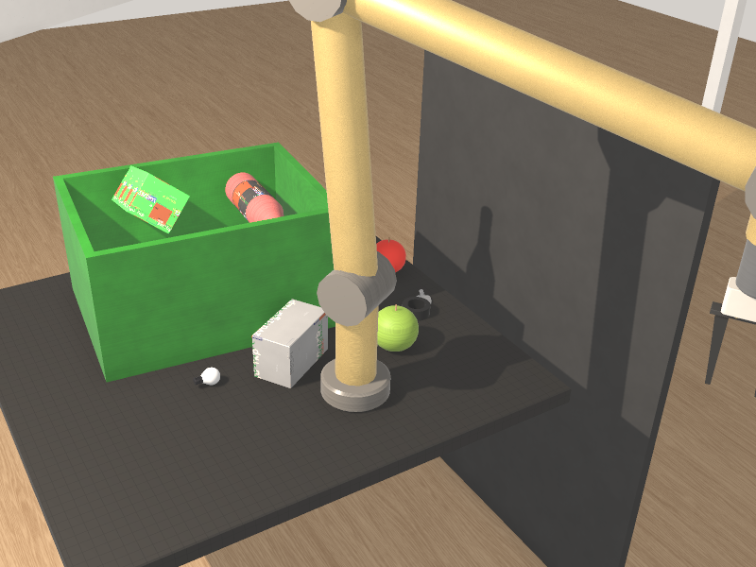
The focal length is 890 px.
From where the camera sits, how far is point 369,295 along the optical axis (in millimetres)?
1215

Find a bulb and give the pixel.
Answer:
(208, 377)

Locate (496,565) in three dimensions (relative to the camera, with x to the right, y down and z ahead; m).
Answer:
(0.262, 0.624, 1.958)

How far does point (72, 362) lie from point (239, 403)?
11.54 inches

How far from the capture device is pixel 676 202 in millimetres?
1382

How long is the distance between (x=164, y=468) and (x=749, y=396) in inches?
73.55

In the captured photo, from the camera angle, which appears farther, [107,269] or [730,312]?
[107,269]

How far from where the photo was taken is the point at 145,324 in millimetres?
1343

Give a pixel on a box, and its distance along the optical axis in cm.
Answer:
(150, 198), 134.4 cm

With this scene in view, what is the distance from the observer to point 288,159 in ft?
5.14

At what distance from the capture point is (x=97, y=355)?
1405mm

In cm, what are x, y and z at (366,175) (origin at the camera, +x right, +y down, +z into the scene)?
(-1.5, -14.2, 116.2)

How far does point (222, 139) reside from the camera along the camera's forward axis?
4021 mm

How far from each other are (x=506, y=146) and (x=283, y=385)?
0.67 m

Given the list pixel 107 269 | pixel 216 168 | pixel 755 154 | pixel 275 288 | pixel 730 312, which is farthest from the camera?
pixel 216 168

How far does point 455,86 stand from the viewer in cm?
179.4

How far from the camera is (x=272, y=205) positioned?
4.877 feet

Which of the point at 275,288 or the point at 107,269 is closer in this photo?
the point at 107,269

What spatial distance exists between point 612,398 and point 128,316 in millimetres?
875
